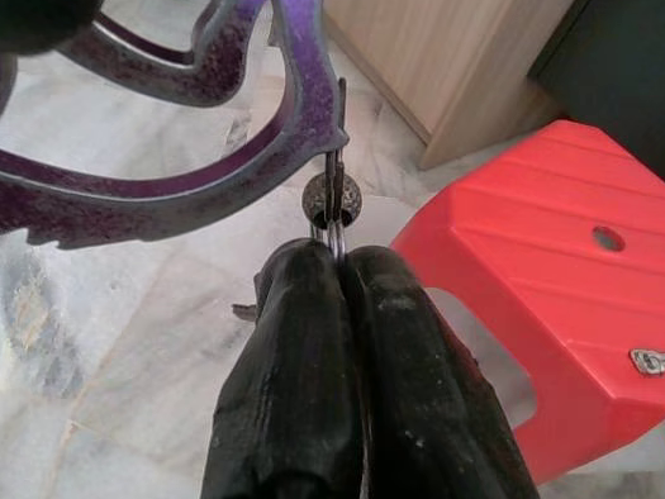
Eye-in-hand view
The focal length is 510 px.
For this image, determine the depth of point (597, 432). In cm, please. 43.6
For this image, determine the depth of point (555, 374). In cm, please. 44.1
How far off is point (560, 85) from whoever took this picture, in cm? 94.0
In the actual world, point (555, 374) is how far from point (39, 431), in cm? 66.7
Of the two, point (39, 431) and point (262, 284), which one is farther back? point (39, 431)
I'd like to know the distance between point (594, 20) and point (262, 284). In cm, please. 96.7
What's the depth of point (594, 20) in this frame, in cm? 85.6
